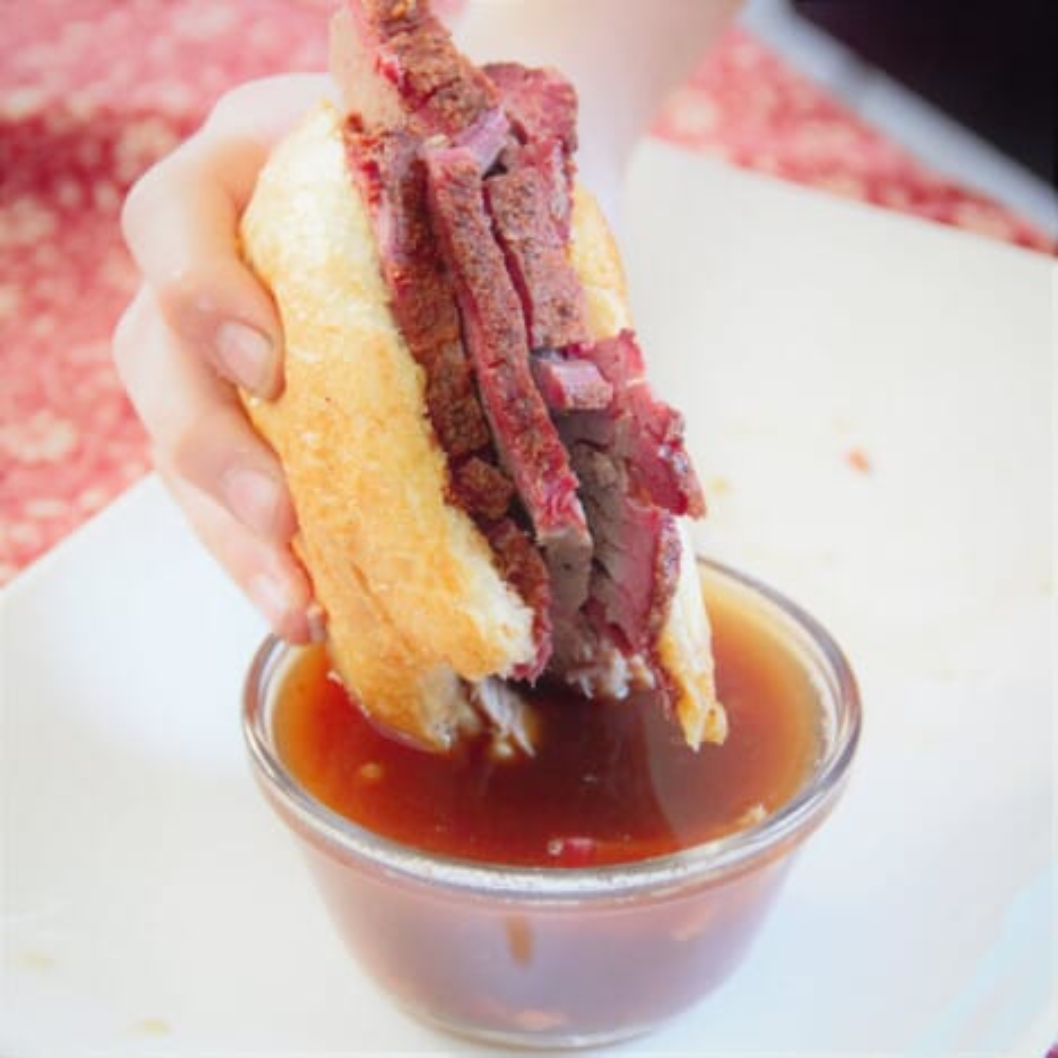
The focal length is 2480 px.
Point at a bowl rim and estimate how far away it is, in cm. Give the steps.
Location: (582, 878)
Opposite edges: (297, 819), (848, 765)
Size in the image = √((848 − 297)² + (819 − 765)²) = 554 px
Real size ≈ 8.6 cm
Distance from the camera = focal length × real size / size in the image = 2480 × 8.6 / 554 = 38.5 cm
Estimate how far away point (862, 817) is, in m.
0.462
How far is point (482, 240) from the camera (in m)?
0.362
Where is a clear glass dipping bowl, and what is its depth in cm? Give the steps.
Location: (561, 914)
Opposite edges: (340, 932), (833, 805)
Size in the image = √((833 − 340)² + (932 − 805)²) = 509 px
Real size ≈ 8.0 cm
Distance from the camera = focal length × real size / size in the image = 2480 × 8.0 / 509 = 39.0 cm
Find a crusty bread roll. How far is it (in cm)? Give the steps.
Location: (396, 457)
Opposite edges: (288, 141), (469, 720)
Size in the image = √((469 − 288)² + (720 − 141)²) = 607 px
Real size ≈ 9.2 cm
Distance from the camera = focal length × real size / size in the image = 2480 × 9.2 / 607 = 37.6 cm
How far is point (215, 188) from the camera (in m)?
0.414
